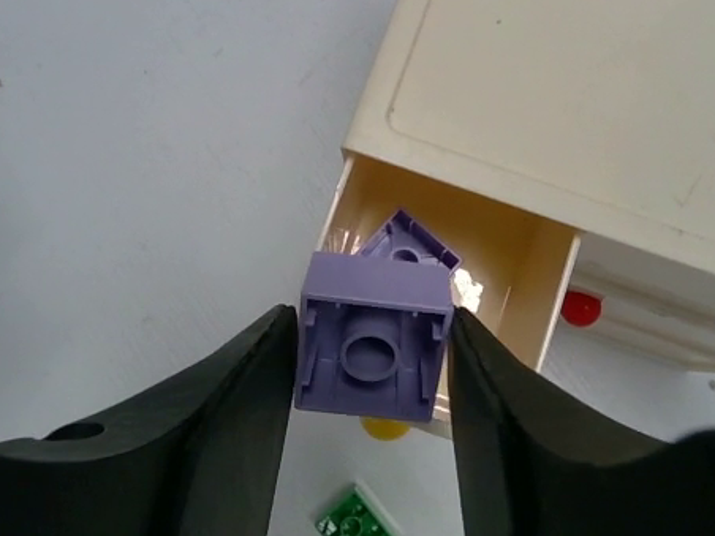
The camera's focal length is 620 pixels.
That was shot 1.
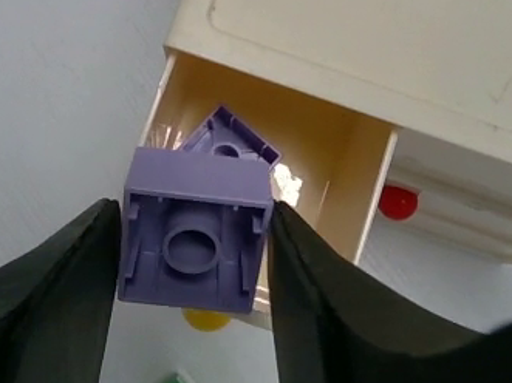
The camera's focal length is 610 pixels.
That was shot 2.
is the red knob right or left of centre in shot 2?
right
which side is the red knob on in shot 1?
right
